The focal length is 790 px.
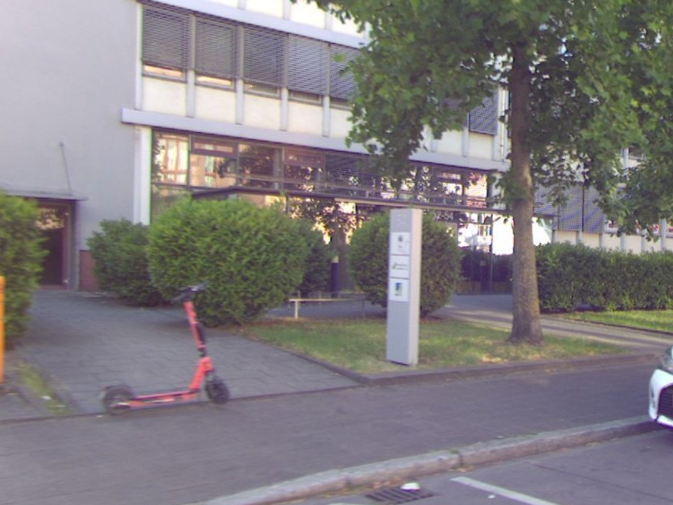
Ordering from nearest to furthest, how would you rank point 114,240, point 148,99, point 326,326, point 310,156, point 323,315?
point 326,326
point 323,315
point 114,240
point 148,99
point 310,156

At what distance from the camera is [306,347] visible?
38.6ft

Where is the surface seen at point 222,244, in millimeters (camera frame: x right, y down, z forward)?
(-1777, -112, 13375)

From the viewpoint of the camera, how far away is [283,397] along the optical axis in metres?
8.97

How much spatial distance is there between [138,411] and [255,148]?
1791cm

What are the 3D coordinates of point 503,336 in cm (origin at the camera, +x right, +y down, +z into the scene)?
(281, 137, 1309)

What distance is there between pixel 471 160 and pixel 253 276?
1704 cm

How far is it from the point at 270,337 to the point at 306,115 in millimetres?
14240

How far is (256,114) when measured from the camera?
988 inches

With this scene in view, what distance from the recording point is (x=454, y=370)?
10130 mm

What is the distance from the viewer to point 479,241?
98.4ft

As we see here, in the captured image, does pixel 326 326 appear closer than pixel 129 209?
Yes

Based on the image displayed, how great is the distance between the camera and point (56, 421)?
8024mm

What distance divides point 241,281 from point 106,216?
1061cm

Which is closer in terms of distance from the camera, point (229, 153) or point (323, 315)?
point (323, 315)

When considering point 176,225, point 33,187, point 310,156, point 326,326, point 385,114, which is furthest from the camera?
point 310,156

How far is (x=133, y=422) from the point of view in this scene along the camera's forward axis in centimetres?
791

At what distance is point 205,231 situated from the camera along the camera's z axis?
13.5 m

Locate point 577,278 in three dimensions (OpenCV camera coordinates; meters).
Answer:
(5.80, 0.60, 18.44)

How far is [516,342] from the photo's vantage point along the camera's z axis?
11986 mm

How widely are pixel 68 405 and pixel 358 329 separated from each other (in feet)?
20.5

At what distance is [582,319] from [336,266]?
22.1 feet

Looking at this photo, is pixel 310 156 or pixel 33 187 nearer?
pixel 33 187
